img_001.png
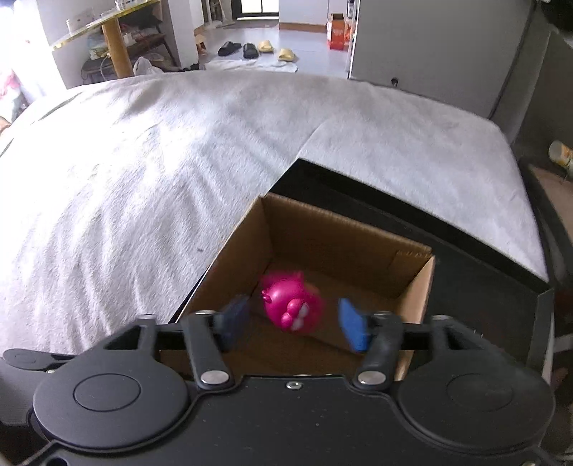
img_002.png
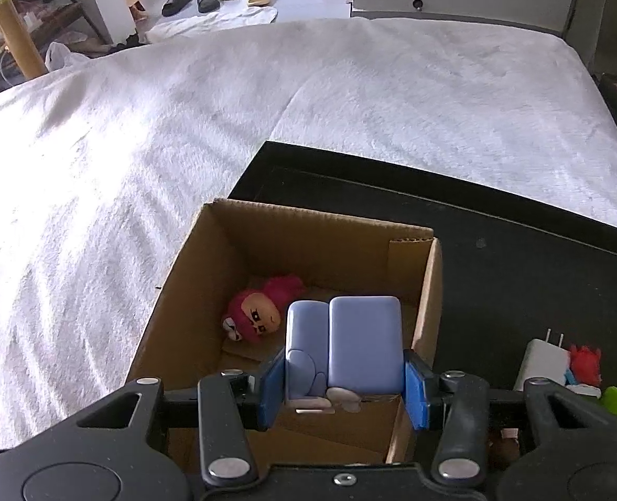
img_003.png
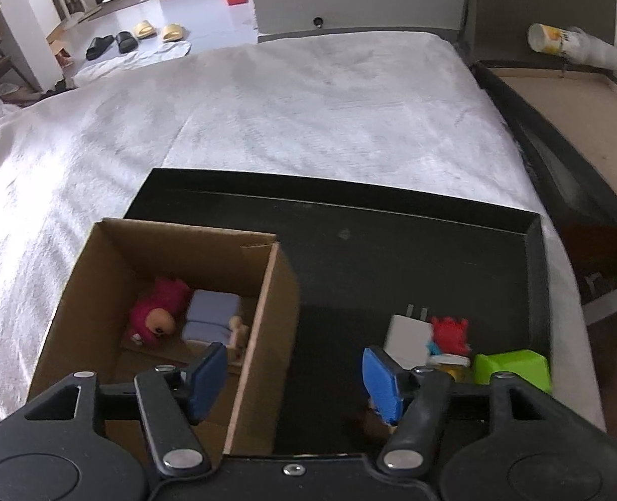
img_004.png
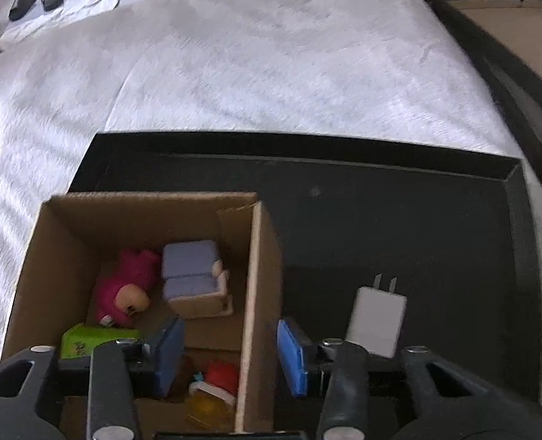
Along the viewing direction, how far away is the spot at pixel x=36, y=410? 5.6 cm
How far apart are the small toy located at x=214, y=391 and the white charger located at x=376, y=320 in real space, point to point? 11.7 cm
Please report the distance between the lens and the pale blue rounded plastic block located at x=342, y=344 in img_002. 12.1 cm
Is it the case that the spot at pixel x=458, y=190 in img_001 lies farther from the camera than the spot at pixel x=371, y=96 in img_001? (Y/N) N
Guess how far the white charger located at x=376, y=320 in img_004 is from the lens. 25.2 cm
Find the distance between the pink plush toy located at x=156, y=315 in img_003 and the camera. 25.9 cm
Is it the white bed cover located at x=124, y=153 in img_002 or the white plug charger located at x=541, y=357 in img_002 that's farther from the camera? the white bed cover
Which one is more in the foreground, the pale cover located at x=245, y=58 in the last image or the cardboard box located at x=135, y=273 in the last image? the cardboard box
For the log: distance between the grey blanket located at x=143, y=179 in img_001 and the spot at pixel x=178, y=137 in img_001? 10.3 cm
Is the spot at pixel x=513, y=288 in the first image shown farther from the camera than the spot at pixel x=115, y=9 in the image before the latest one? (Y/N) N
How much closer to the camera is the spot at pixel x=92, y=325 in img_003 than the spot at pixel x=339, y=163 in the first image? 12.3 cm
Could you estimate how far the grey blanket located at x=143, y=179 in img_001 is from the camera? 34.5 cm
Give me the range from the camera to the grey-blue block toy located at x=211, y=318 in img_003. 24.8 cm
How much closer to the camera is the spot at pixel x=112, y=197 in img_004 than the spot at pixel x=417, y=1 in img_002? 95.3 cm
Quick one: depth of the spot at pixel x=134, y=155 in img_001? 37.7 cm
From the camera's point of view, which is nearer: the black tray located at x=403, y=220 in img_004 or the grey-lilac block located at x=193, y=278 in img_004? the grey-lilac block
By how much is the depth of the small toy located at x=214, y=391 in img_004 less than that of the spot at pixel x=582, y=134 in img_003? 21.3 cm
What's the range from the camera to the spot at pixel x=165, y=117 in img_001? 43.1 cm
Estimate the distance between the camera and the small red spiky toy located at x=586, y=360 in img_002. 21.7 cm
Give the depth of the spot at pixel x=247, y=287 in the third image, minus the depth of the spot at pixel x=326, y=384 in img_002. 16.0 cm
